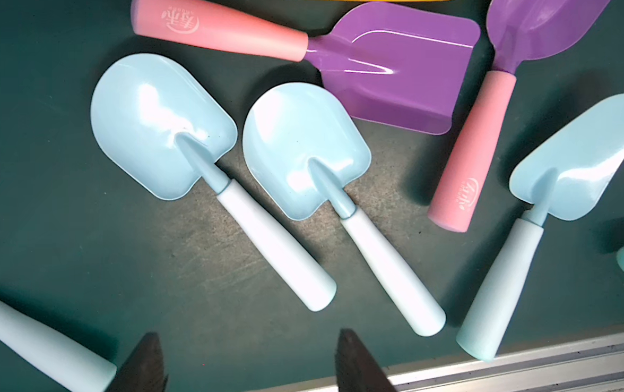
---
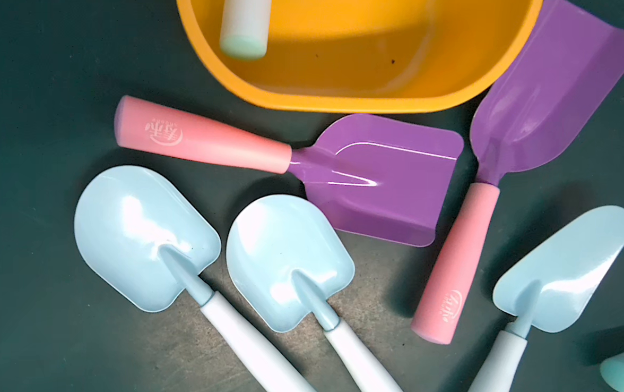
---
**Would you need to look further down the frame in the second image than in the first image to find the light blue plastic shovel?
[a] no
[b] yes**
b

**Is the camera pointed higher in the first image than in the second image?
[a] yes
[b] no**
b

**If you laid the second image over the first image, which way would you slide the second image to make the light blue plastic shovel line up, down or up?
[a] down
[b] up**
b

